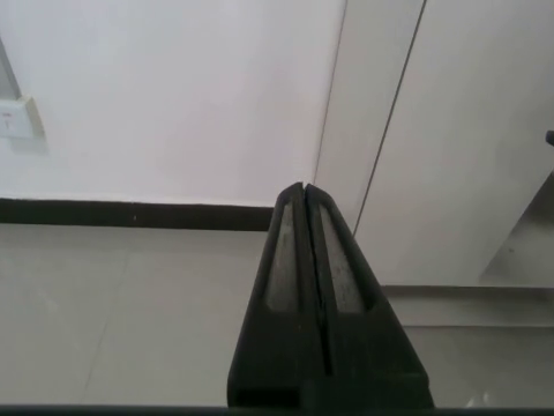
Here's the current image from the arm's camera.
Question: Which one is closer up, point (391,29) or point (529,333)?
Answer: point (391,29)

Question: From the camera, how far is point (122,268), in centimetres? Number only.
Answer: 71.5

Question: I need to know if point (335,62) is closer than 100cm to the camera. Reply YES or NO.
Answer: YES.

